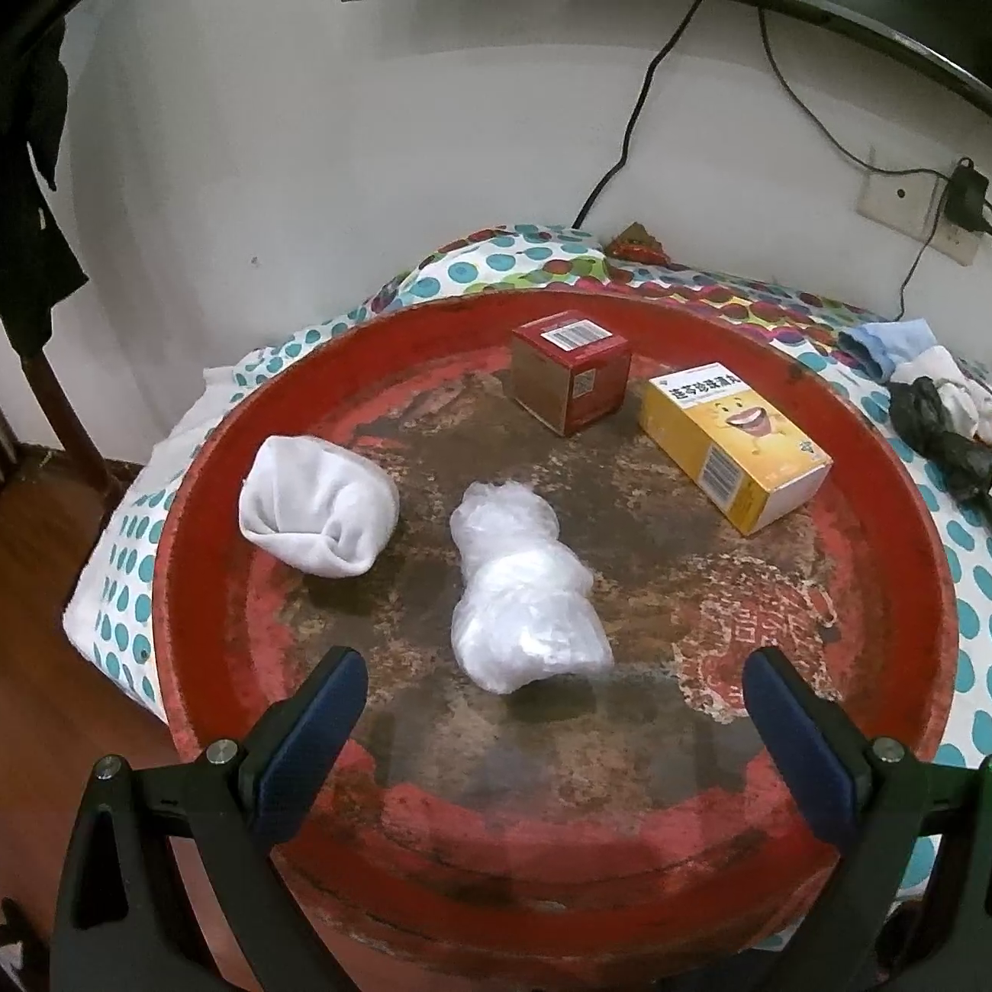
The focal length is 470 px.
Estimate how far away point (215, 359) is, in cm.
62.9
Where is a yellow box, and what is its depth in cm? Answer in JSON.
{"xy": [737, 443], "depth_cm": 19.4}
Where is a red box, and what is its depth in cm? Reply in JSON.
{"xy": [571, 367], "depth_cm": 20.3}
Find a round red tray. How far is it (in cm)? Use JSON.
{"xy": [205, 463], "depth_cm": 16.0}
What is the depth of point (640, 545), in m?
0.193
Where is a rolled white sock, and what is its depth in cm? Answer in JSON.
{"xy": [317, 516], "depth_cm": 14.7}
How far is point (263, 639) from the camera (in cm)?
15.3
